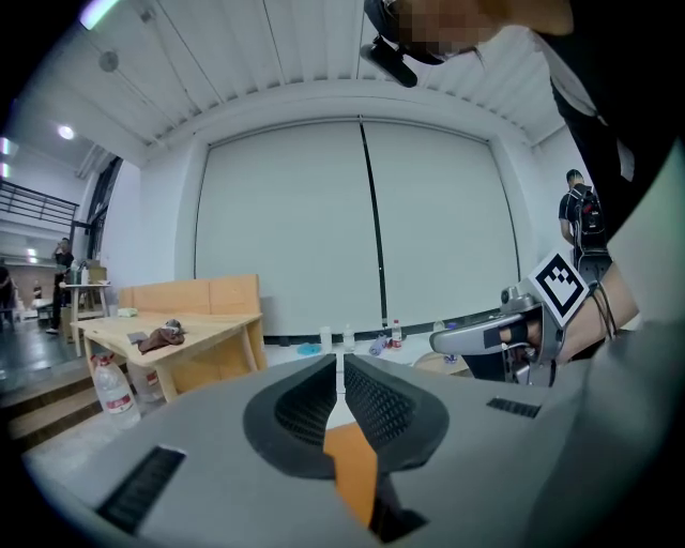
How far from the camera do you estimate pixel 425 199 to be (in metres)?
1.27

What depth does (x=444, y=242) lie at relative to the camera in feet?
4.13

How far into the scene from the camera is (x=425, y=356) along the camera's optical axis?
2.595 ft

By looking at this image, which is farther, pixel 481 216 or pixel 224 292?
pixel 481 216

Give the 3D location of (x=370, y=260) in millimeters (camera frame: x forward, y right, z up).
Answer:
(1261, 256, 117)

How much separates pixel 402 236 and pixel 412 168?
0.70 metres

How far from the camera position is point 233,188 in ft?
4.21

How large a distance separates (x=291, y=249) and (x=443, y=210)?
1.40m

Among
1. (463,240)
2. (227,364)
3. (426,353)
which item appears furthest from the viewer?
(463,240)

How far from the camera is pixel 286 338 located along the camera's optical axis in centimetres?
125.8

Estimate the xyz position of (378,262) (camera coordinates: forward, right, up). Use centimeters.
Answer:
(126.1, 31.7, 10.0)

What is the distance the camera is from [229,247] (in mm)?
1272

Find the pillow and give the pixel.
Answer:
(353, 471)

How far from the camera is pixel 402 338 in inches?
48.64

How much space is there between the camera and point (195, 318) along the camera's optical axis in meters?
0.82

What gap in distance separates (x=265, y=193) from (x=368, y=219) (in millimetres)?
940

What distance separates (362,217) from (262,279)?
97.0cm

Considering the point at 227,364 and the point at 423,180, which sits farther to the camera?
the point at 423,180
